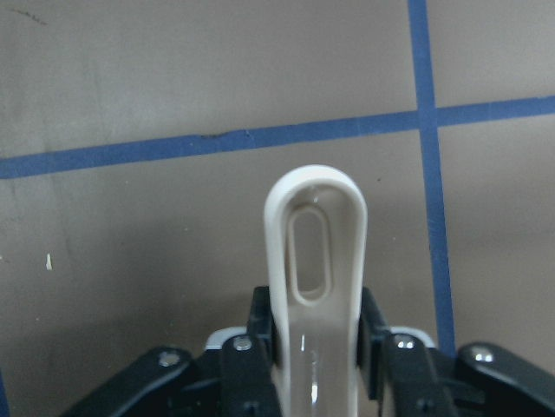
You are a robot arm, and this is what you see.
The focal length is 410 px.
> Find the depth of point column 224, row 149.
202 mm
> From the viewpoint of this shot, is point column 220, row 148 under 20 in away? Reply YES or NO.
YES
